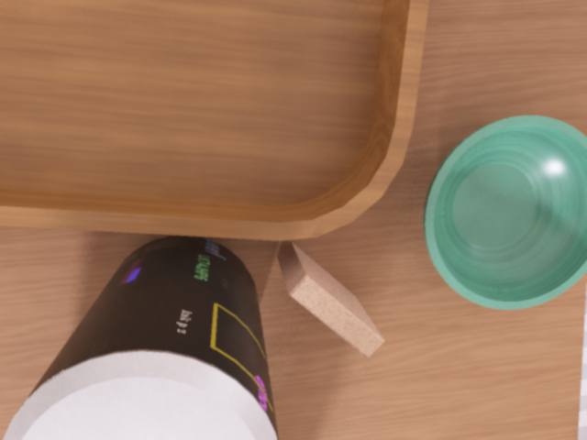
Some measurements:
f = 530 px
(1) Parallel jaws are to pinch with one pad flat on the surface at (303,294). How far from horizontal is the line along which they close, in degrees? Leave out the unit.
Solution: 90
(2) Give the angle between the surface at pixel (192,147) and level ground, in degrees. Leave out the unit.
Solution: 0
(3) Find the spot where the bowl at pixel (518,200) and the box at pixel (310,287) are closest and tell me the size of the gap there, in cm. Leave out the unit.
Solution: 3.5
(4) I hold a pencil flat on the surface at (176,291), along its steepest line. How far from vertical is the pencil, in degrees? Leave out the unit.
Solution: 0
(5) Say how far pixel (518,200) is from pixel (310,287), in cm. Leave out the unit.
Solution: 11.7
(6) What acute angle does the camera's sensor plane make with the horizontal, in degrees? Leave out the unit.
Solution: 14
